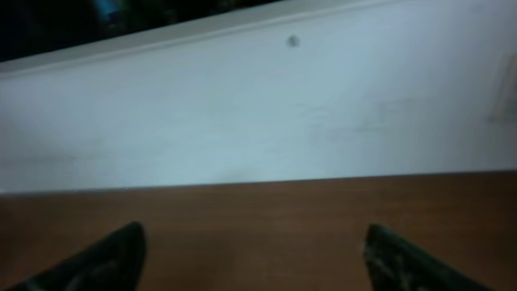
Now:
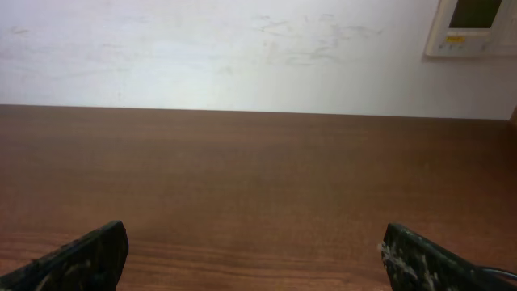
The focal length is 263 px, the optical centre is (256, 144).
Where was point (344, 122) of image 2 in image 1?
[397, 190]
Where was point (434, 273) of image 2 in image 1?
on the gripper
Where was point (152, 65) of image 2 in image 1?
[204, 153]
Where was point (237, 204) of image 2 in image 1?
out of view
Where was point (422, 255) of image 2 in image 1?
on the gripper
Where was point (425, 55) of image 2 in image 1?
[489, 117]
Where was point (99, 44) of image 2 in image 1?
[157, 141]
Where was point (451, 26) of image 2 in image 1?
out of view
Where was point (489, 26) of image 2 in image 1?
out of view
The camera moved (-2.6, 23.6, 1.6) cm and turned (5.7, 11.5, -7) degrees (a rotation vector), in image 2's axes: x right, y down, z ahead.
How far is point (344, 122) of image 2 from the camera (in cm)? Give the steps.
Match in image 1: (397, 190)
Lens distortion: small
Corrected for the turn = (397, 190) rotated by (-5.7, -11.5, 7) degrees = (330, 226)
Parallax in y = 226 - 122 = 104 px
Pixels from centre = 226 - 144 = 82 px
Depth = (focal length · move down - pixels from centre · move ahead) / parallax = (263 · 23.6 - 82 · 1.6) / 104 = (6206.8 - 131.2) / 104 = 6075.6 / 104 = 58.4 cm
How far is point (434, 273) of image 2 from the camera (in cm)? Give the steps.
Match in image 1: it moves with the camera, so can't triangulate
Estimated depth ≈ 6.9 cm
